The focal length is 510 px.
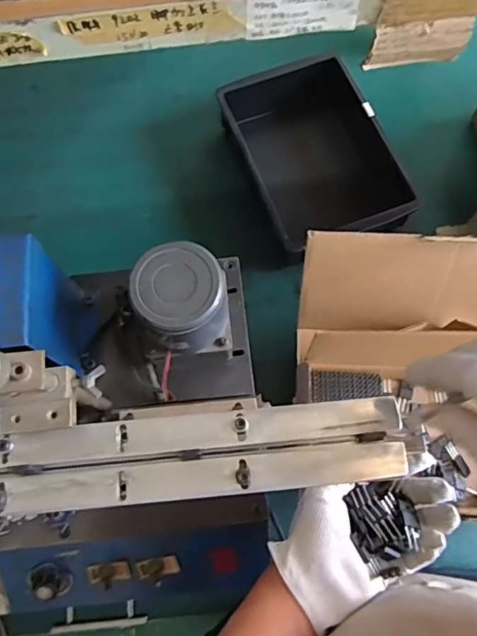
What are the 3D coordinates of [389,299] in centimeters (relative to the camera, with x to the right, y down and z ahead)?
(18.0, -2.3, 61.5)

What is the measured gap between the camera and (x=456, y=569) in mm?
651

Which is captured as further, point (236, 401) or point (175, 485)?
point (236, 401)

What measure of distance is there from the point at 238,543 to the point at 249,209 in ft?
1.477

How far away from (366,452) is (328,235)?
0.837 ft

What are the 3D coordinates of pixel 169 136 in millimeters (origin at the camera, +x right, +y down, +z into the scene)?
(-115, -301, 824)

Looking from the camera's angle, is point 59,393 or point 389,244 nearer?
point 59,393

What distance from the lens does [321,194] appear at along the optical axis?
0.790 meters

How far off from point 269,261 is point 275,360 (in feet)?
0.475

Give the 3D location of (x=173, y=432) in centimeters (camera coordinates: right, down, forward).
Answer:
(-4.8, 8.2, 37.7)

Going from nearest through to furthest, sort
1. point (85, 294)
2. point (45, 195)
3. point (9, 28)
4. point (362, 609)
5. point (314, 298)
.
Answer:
point (9, 28), point (362, 609), point (85, 294), point (314, 298), point (45, 195)

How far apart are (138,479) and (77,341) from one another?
18.6 centimetres

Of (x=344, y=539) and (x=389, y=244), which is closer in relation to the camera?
(x=344, y=539)

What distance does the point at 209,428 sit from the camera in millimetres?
374

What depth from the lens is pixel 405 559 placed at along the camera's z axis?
0.427 m

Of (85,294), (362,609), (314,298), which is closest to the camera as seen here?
(362,609)

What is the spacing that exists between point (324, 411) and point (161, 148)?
0.589m

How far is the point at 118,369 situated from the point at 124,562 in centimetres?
18.0

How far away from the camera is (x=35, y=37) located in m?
0.358

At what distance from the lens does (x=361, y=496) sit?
0.431 metres

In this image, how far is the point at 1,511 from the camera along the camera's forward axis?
36.2 centimetres

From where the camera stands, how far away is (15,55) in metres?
0.372

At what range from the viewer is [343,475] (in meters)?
0.366
